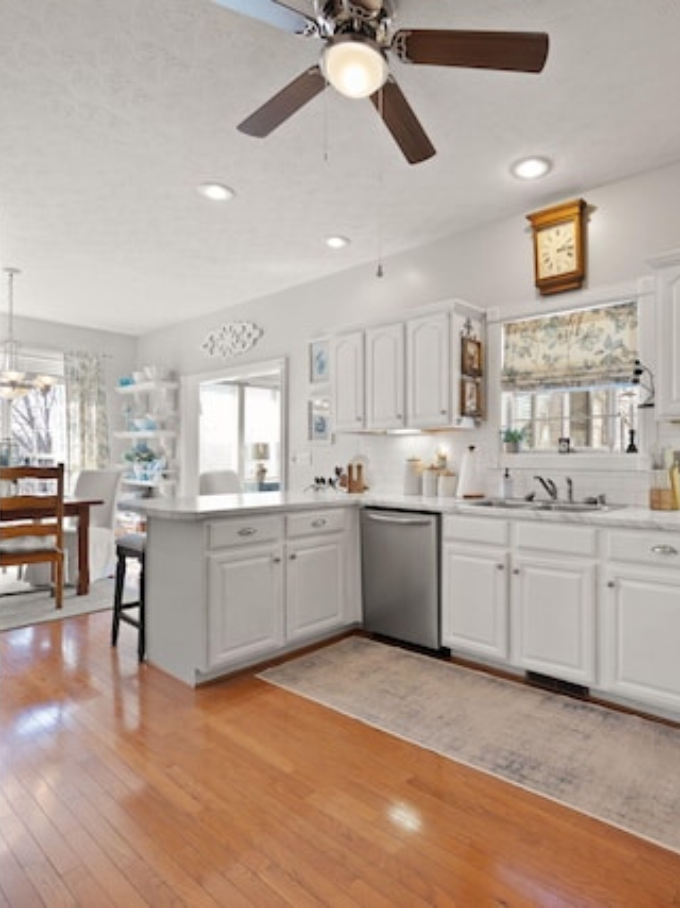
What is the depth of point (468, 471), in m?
3.359
